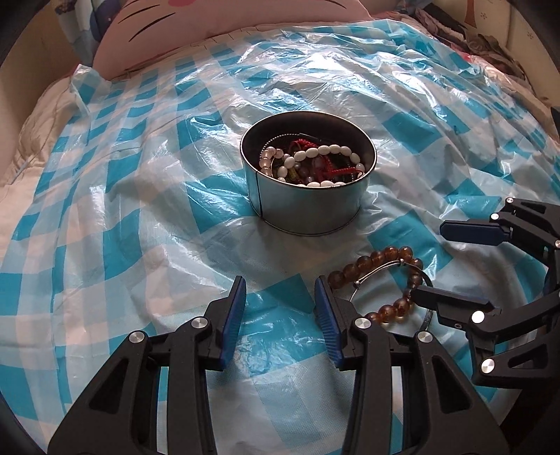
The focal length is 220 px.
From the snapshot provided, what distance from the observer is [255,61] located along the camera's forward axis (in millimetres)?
358

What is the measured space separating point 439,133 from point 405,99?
0.213ft

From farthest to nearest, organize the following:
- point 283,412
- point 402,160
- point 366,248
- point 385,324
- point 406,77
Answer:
point 406,77, point 402,160, point 366,248, point 385,324, point 283,412

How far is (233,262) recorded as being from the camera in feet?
0.470

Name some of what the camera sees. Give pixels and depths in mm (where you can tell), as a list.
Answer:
- amber bead bracelet [385, 276]
- blue-and-white checked plastic sheet [122, 217]: 171 mm
- round metal tin [310, 207]: 131 mm
- pink cat-face cushion [217, 21]

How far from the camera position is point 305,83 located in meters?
0.249

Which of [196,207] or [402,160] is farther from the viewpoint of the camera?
[402,160]

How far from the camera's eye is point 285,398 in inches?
3.16

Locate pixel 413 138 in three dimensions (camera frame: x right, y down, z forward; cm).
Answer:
(15.0, -9.9, 18.9)

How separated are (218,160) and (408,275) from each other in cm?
18.7

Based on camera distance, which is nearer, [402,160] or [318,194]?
[318,194]

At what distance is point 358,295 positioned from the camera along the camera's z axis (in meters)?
0.127

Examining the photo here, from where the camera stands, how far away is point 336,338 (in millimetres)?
73

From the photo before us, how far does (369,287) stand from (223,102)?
26.7 cm

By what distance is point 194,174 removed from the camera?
18.3 centimetres

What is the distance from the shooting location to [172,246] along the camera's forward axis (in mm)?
150

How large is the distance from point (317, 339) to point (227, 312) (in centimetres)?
5.8

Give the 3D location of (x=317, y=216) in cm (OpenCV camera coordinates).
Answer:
(2.6, -0.8, 13.8)
